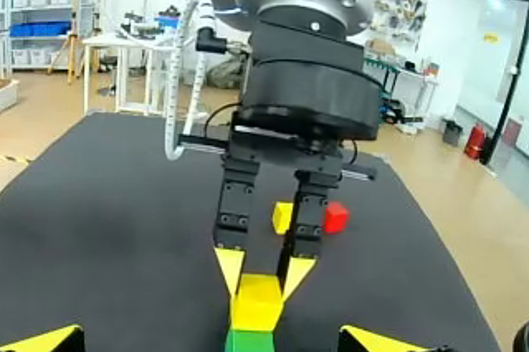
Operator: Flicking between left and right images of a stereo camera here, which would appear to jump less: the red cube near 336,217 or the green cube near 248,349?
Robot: the red cube
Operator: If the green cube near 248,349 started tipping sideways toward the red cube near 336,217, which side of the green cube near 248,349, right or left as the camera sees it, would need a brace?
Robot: right
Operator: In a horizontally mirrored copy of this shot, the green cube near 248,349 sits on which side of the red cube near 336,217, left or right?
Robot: right
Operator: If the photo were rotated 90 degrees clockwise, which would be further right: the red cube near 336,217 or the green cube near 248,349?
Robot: the red cube
